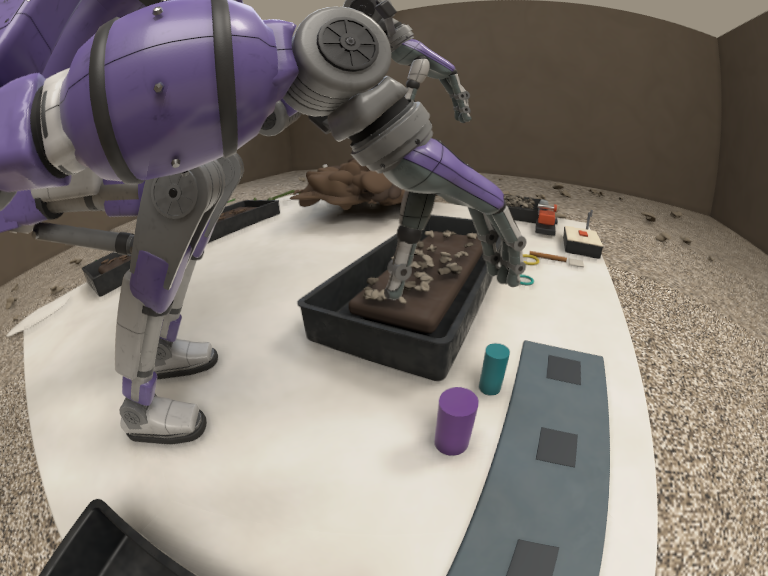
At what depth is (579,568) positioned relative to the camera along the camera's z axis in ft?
0.732

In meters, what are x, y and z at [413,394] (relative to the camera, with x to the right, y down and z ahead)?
(0.054, 0.195, 0.551)

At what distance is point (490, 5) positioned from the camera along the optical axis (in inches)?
94.82

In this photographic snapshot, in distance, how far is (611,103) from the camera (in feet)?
7.690

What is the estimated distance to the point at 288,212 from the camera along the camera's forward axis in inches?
75.65

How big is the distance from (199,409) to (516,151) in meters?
3.708

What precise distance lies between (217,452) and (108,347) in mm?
601

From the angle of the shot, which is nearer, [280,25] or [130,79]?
[130,79]

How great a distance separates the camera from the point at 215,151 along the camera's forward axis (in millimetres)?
153

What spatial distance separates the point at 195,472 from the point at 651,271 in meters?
1.571

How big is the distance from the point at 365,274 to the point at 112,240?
2.209ft

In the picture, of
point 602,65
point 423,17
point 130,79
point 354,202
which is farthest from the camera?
point 423,17

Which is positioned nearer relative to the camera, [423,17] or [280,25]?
[280,25]

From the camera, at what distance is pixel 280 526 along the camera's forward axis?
0.324 m

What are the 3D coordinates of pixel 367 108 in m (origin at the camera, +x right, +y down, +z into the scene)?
(-0.010, -0.112, 0.174)

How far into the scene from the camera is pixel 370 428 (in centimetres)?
48.5

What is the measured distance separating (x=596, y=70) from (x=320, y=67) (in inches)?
151.04

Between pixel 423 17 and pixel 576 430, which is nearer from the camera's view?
pixel 576 430

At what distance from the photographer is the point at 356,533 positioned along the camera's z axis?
12.63 inches

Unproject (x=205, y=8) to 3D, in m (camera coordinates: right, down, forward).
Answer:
(-0.091, -0.142, 0.096)

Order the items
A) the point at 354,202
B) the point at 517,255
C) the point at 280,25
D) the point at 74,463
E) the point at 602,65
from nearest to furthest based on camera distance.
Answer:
1. the point at 280,25
2. the point at 517,255
3. the point at 74,463
4. the point at 354,202
5. the point at 602,65

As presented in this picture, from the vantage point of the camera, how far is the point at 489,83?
9.560 feet

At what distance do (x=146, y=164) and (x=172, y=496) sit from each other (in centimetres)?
49.0
